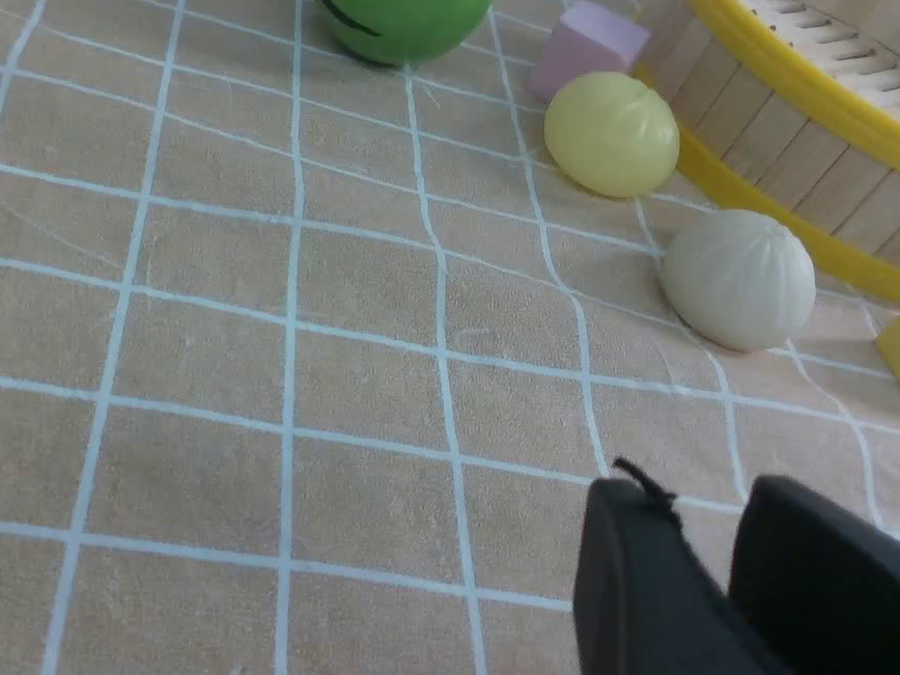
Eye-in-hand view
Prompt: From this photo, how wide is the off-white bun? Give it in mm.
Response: 54 millimetres

